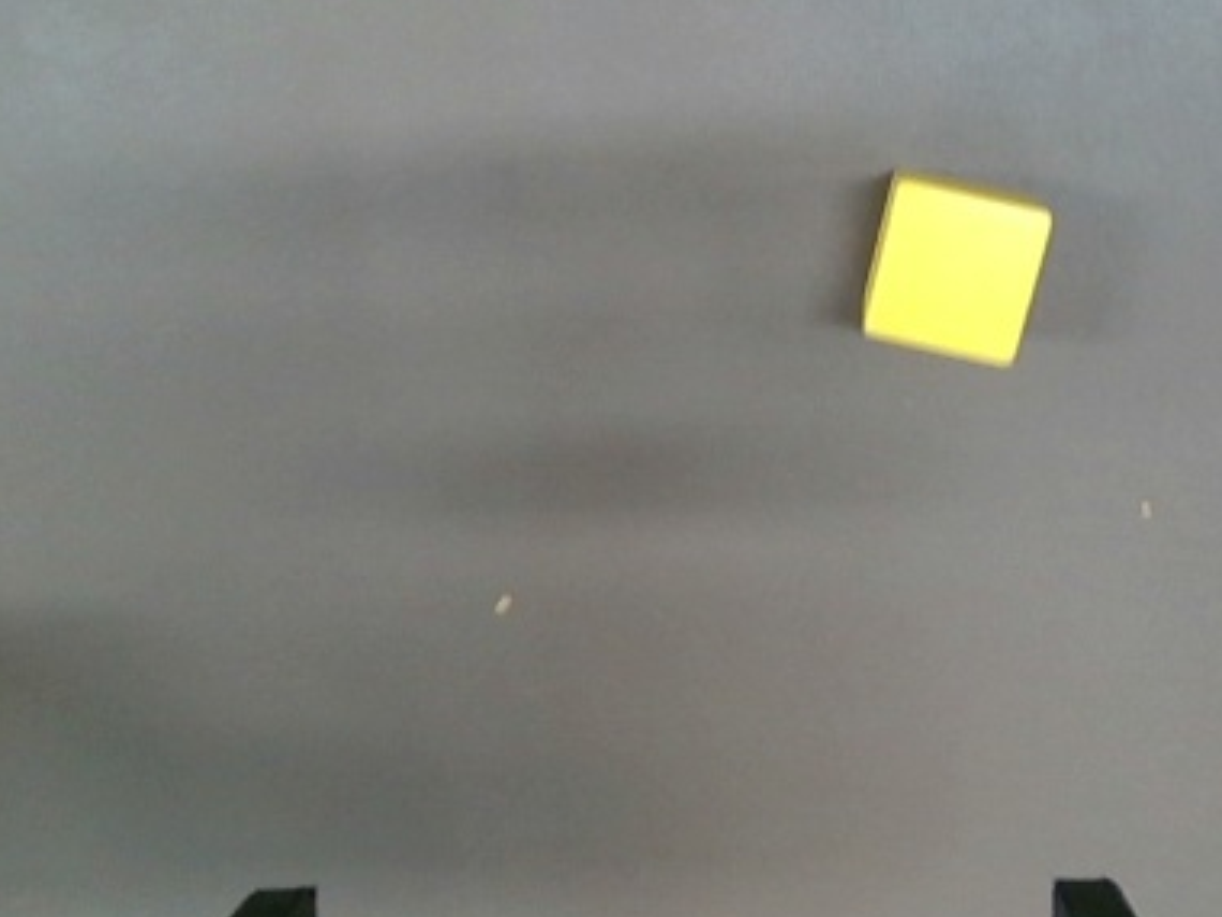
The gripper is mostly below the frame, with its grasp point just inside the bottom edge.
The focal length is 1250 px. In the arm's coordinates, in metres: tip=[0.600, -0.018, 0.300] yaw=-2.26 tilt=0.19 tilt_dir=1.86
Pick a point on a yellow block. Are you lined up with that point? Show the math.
Yellow block: pixel (959, 246)
Spot straight below the gripper: (821, 388)
Gap right in the picture: about 0.047 m
Gap up in the picture: about 0.057 m
Picture right, in the arm's axes = (cos(yaw), sin(yaw)) = (cos(-2.26), sin(-2.26)) = (-0.636, -0.772)
Picture up, in the arm's axes = (-sin(yaw), cos(yaw)) = (0.772, -0.636)
Move = gap right * picture right + gap up * picture up = 0.047 * (-0.636, -0.772) + 0.057 * (0.772, -0.636) = (0.014, -0.073) m
Target = tip + move = (0.600, -0.018) + (0.014, -0.073) = (0.614, -0.091) m
Distance to move = sqrt(0.014^2 + (-0.073)^2) = 0.074 m
Lined up (within 0.02 m)? 0.074 >= 0.02, so no
